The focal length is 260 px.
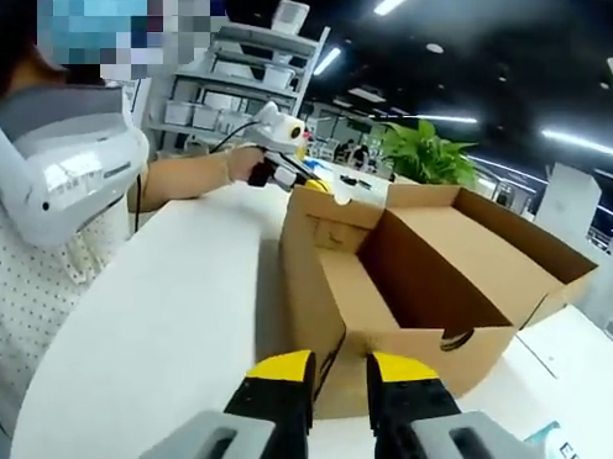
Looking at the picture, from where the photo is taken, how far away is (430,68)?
3037 millimetres

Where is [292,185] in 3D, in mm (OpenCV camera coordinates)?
(-23, -71, 417)

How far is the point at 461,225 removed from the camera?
0.339 m

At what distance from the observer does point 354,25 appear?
8.816 feet

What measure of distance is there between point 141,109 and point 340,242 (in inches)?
93.55

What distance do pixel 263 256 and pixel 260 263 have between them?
0.074 ft

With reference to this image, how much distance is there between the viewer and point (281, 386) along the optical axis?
0.260 ft

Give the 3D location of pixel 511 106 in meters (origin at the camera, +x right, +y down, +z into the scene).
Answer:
(3.044, -1.937, 2.713)

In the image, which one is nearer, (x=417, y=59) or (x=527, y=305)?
(x=527, y=305)

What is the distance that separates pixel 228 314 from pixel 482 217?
39.5 centimetres

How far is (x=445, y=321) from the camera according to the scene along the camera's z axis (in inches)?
8.62

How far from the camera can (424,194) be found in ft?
1.330

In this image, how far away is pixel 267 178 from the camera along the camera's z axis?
1.466ft

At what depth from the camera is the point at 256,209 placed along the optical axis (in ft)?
1.685

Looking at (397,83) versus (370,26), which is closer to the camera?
(370,26)

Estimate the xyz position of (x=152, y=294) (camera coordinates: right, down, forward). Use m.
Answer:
(-0.151, 0.061, 0.215)

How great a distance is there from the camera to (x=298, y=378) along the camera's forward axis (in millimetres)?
85

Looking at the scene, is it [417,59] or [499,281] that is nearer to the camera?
[499,281]

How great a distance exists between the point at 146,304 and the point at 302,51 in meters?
2.817

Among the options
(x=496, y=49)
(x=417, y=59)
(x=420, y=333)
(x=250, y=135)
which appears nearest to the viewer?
(x=420, y=333)

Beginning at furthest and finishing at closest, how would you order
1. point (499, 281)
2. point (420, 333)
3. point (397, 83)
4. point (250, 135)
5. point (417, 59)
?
point (397, 83) → point (417, 59) → point (250, 135) → point (499, 281) → point (420, 333)

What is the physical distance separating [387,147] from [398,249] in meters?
0.607

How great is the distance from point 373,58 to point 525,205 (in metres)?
4.108
